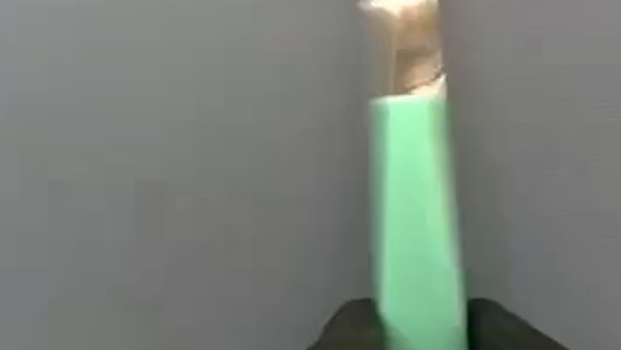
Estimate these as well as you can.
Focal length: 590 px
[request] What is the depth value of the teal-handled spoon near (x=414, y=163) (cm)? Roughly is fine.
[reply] Approx. 9 centimeters.
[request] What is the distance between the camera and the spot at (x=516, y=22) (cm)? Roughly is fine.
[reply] Approx. 9 centimeters.
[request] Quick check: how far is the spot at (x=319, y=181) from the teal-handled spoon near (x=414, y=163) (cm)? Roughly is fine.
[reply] Approx. 2 centimeters.
